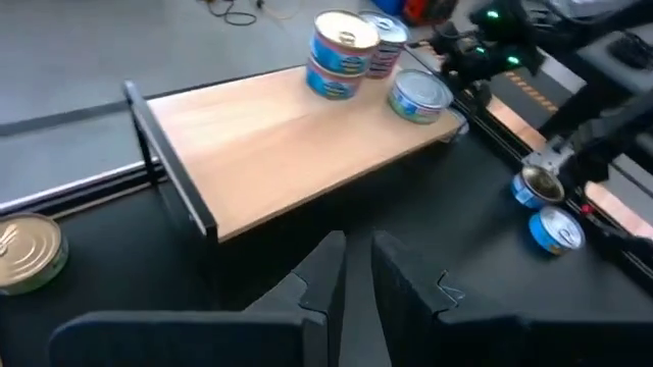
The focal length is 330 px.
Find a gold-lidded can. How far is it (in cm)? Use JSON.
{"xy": [24, 254], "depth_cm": 36.1}
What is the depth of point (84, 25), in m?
1.851
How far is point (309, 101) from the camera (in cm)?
44.0
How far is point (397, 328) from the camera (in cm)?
7.9
